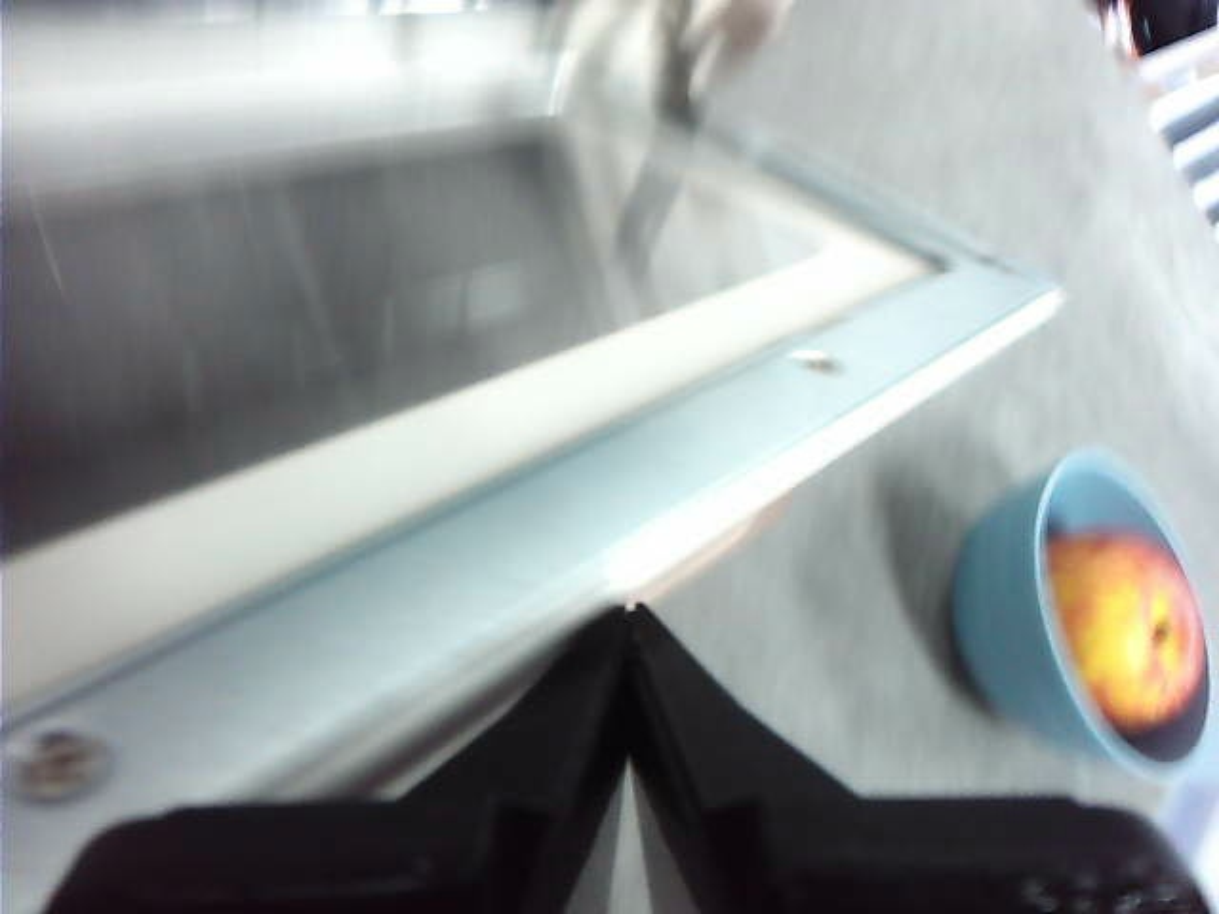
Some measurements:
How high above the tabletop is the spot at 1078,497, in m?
Approx. 0.029 m.

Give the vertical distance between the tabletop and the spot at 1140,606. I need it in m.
Approx. 0.043 m.

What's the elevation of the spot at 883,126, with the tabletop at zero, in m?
Approx. 0.000 m.

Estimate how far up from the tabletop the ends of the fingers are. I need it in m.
Approx. 0.123 m.

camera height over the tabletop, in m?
Approx. 0.231 m.

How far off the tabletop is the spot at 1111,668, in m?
Approx. 0.034 m.

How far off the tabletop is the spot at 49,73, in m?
Approx. 0.019 m.

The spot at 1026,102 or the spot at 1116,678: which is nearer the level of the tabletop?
The spot at 1026,102.

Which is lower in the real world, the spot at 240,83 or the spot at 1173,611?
The spot at 240,83.

